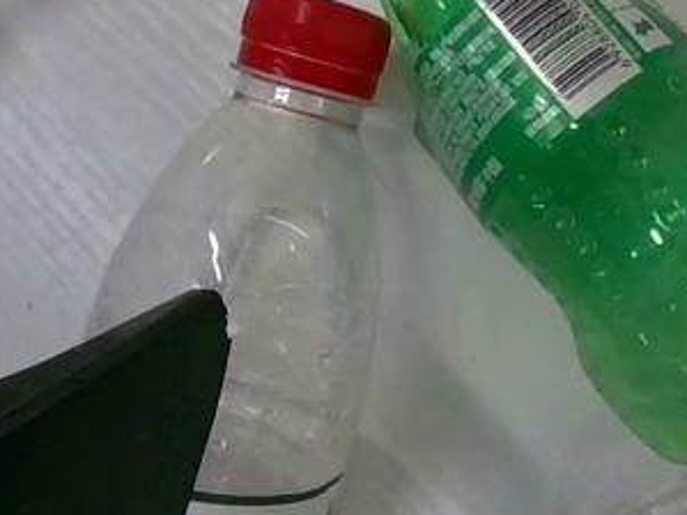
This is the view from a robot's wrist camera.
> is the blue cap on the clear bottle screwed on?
The cap is red, not blue, and it's on the bottle.
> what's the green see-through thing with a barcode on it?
a plastic bottle
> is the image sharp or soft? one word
soft
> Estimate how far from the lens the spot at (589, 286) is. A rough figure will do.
I'd estimate 17 cm.
